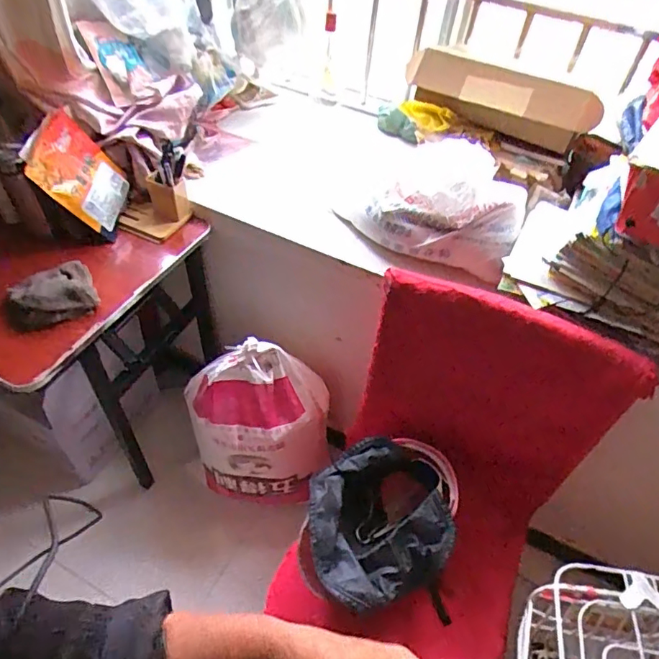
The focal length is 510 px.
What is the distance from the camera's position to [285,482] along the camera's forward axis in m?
1.294

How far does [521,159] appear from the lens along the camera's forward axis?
42.41 inches

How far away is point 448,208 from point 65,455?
1142 mm

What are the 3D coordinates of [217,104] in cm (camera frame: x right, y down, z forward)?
(-26.9, -54.0, 123.1)

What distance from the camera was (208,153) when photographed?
1.281m

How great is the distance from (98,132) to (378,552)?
98.0 cm

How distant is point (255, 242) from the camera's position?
1.170 meters

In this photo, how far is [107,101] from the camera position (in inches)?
40.89

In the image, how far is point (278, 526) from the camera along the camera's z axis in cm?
147.1

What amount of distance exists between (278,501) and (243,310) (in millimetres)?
554

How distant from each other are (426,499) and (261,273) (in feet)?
2.097

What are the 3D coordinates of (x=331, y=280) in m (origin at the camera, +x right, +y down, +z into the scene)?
(0.004, -0.112, 1.185)

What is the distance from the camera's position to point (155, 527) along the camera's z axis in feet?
4.808

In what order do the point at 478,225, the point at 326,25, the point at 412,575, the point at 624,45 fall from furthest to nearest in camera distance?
the point at 326,25
the point at 624,45
the point at 478,225
the point at 412,575

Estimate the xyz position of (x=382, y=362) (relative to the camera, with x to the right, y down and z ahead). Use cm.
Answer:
(10.7, 6.7, 103.3)

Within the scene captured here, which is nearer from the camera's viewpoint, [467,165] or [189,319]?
[467,165]

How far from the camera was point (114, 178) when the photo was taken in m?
1.068

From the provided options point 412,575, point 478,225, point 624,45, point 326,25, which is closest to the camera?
point 412,575

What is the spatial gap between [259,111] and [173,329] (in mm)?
617

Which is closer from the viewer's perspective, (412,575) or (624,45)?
(412,575)

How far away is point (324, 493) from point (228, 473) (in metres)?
0.442

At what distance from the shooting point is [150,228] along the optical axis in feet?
3.551
